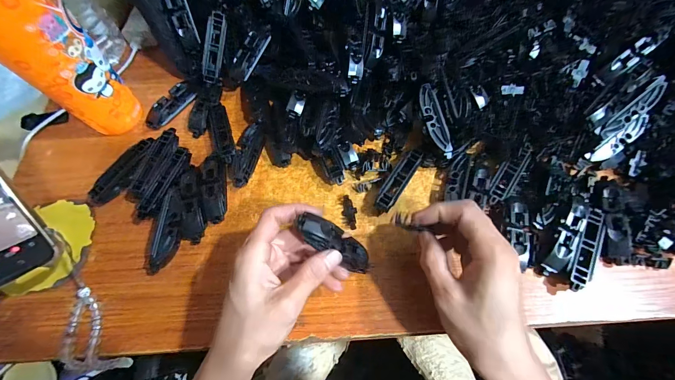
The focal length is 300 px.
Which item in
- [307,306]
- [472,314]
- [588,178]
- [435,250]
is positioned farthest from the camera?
[588,178]

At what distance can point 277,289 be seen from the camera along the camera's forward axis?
0.688ft

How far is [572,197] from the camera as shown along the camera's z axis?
0.28 metres

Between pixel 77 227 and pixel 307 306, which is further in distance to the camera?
pixel 77 227

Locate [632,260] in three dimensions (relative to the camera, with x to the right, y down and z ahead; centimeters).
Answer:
(25.8, 6.1, 26.4)

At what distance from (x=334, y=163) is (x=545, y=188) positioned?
7.92 inches

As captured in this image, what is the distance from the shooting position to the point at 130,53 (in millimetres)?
402

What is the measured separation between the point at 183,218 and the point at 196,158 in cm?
7.8

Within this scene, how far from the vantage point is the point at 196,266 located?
0.28 meters

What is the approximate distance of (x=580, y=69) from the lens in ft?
1.04

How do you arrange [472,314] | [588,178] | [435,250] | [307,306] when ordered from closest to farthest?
[472,314], [435,250], [307,306], [588,178]

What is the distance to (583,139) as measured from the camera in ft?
0.98

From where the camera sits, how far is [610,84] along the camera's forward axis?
30.7cm

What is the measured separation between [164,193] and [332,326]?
206mm

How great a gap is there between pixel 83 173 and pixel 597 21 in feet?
1.93

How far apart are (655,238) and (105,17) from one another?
2.126 feet

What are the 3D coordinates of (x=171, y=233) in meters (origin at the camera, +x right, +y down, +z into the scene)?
(-0.156, 0.041, 0.283)

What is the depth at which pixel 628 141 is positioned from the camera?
30.3 centimetres

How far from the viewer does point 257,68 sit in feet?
1.15

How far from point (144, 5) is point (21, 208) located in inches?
8.20

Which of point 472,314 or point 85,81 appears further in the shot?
point 85,81

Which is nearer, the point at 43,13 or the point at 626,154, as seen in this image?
the point at 43,13

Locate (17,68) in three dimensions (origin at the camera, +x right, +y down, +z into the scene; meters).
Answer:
(-0.272, -0.103, 0.257)
